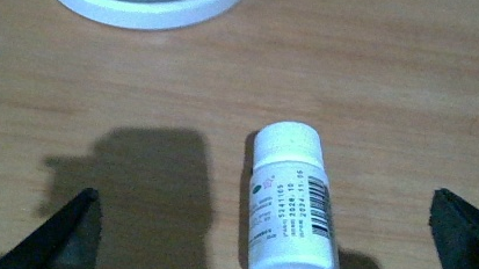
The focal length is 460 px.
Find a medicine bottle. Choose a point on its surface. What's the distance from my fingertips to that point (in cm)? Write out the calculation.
Where the fingertips would meet: at (261, 206), depth ≈ 10.0 cm
Medicine bottle: at (292, 254), depth ≈ 14.1 cm
Forward = object depth − fingertip depth = 14.1 − 10.0 = 4.1 cm
Right of the fingertips ≈ 1.3 cm
Down from the fingertips ≈ 2.4 cm
Straight-line distance = √(forward² + right² + down²) = √(4.1² + 1.3² + 2.4²) = 4.9 cm
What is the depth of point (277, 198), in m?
0.155
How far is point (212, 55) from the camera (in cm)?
23.8
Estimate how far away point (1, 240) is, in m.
0.163
